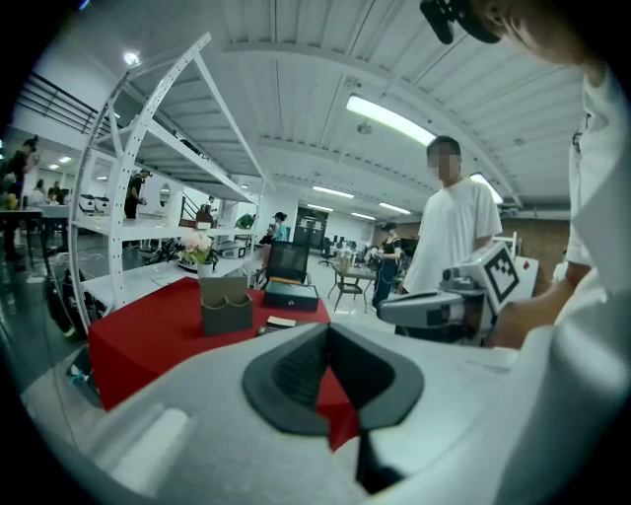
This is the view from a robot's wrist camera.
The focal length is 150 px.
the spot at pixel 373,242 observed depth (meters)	4.95
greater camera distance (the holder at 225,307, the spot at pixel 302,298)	spot at pixel 302,298
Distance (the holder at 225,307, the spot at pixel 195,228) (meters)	0.68
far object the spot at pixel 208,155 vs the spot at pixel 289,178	spot at pixel 289,178
